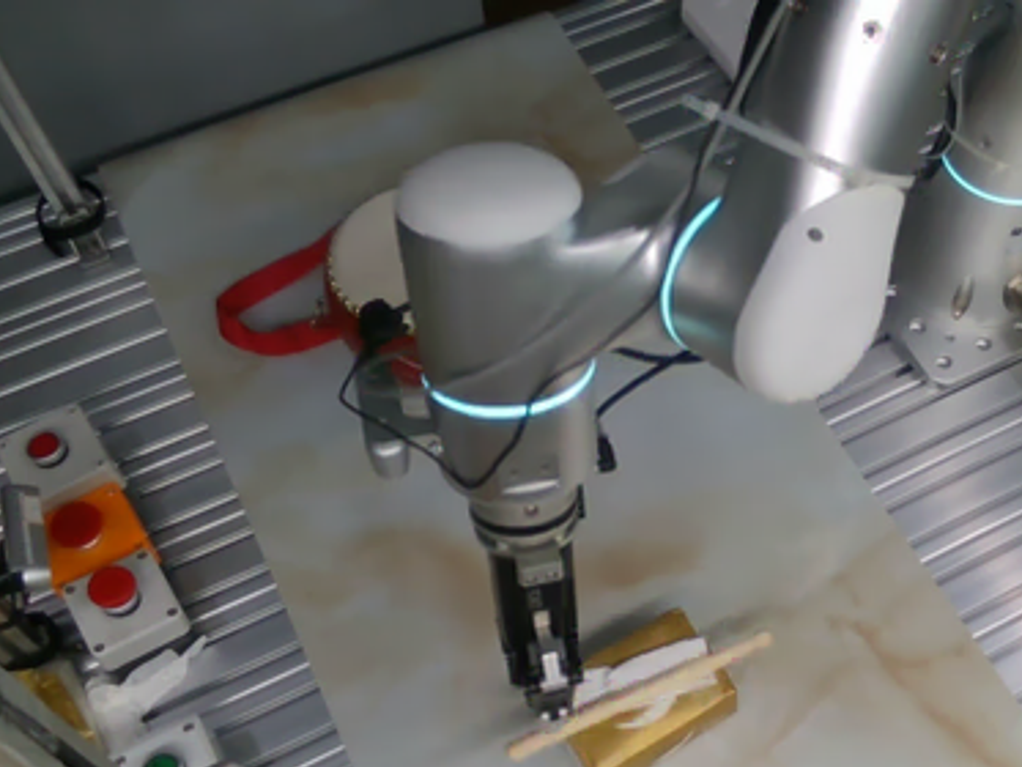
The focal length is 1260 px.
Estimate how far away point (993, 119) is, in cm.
101.5
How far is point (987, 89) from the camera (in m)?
1.003
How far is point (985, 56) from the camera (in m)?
0.997
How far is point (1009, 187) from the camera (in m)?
1.067
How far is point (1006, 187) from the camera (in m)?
1.068
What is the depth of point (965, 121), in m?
1.042
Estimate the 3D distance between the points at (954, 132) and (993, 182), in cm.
5.3
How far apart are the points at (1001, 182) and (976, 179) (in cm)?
2.2
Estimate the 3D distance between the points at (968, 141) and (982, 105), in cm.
4.0
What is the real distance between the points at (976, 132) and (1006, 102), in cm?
4.5
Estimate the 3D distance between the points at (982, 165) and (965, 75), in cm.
7.6
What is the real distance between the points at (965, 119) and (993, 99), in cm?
3.9
